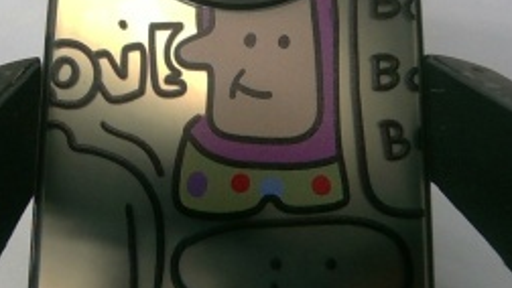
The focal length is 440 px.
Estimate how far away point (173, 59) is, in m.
0.083
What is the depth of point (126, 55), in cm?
8.3
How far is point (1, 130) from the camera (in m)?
0.070
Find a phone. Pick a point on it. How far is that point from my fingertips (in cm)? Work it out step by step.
Where the fingertips would meet: pixel (233, 114), depth ≈ 11.2 cm
Phone: pixel (232, 218), depth ≈ 7.8 cm
Forward = object depth − fingertip depth = 7.8 − 11.2 = -3.4 cm
Right of the fingertips ≈ -0.3 cm
Down from the fingertips ≈ 1.6 cm
Distance = √(forward² + right² + down²) = √((-3.4)² + (-0.3)² + 1.6²) = 3.8 cm
